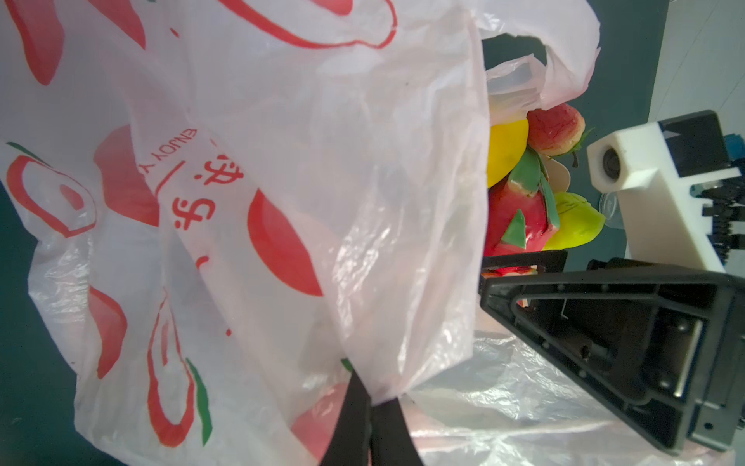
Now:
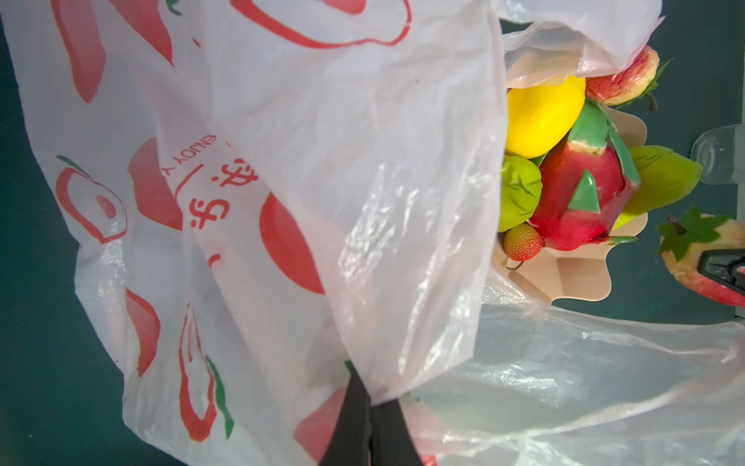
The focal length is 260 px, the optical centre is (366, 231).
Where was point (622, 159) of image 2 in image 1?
[548, 202]
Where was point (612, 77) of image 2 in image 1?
[549, 132]
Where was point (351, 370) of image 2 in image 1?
moved
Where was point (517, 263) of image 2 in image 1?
hidden
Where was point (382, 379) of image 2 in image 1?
moved
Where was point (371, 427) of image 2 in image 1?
on the gripper
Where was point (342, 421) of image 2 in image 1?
on the gripper
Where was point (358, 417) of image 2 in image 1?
on the gripper
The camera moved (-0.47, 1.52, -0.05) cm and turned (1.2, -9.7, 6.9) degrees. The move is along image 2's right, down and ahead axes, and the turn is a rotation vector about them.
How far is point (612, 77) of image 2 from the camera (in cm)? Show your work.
Match in image 1: (549, 132)
Lens distortion: small, but non-square pixels can throw off triangulation
Depth by eye ~ 22.0 cm
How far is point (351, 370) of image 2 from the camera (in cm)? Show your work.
Match in image 1: it moved, so can't triangulate
Depth by eye ~ 8.8 cm
